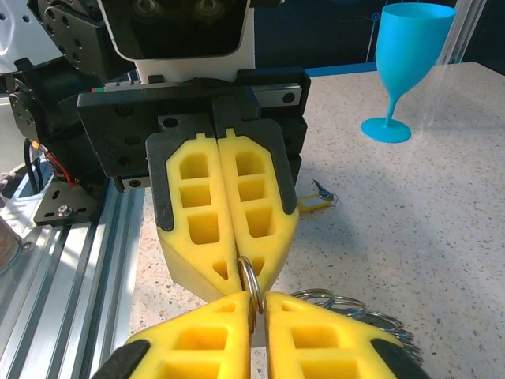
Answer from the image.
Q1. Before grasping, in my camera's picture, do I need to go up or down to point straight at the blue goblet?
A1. Move up in the image.

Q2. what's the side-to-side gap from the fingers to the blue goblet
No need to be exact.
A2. 0.18 metres right, more or less.

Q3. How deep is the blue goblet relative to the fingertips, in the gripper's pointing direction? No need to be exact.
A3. Estimated 0.33 metres.

